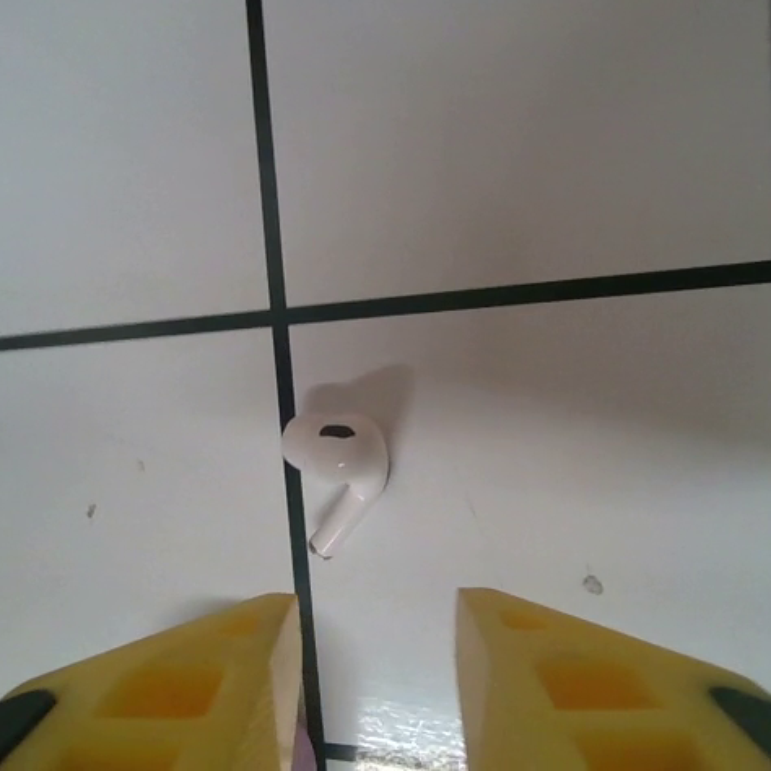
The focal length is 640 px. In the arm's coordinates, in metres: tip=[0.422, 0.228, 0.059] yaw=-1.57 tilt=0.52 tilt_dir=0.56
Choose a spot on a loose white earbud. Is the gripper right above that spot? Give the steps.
Loose white earbud: at (337, 462)
Where the gripper would land: (438, 543)
Offset right in the image ~ -0.019 m
Offset up in the image ~ 0.019 m
Image right, in the arm's axes = (cos(yaw), sin(yaw)) = (cos(-1.57), sin(-1.57)) = (0.001, -1.000)
Image up, in the arm's axes = (-sin(yaw), cos(yaw)) = (1.000, 0.001)
Move = offset right * image right + offset up * image up = -0.019 * (0.001, -1.000) + 0.019 * (1.000, 0.001) = (0.019, 0.019) m
New position = tip + move = (0.422, 0.228) + (0.019, 0.019) = (0.441, 0.247) m
Distance to move = sqrt(0.019**2 + 0.019**2) = 0.027 m
Lined up (within 0.02 m)? 0.027 >= 0.02, so no
